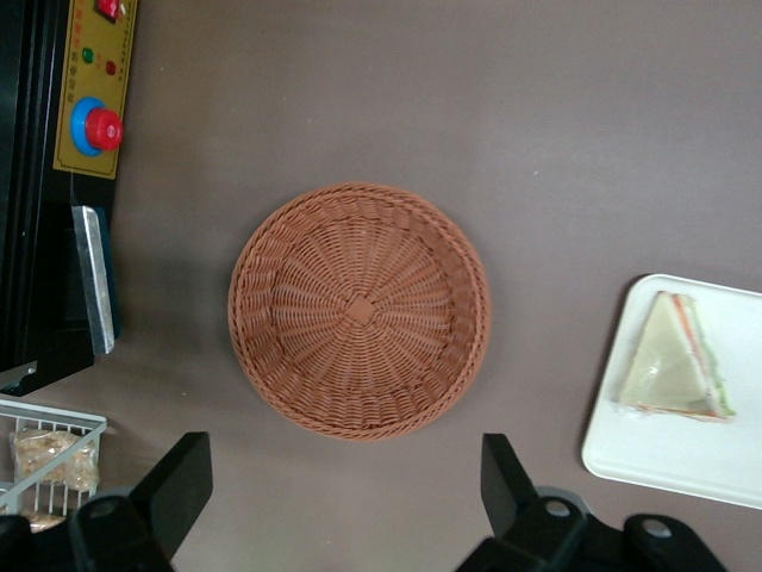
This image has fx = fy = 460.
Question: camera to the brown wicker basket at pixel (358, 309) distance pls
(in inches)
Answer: 22.0 inches

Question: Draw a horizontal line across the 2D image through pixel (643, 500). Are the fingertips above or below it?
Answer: above

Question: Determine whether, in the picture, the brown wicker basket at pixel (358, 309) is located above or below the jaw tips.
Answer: above

